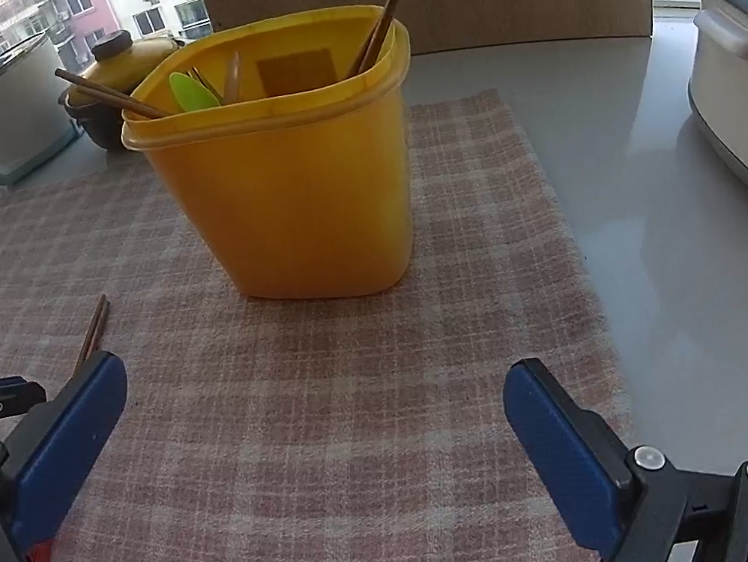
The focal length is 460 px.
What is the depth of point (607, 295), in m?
0.226
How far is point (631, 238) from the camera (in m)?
0.248
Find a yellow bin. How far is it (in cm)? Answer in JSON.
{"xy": [291, 181], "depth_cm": 20.6}
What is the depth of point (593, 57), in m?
0.424
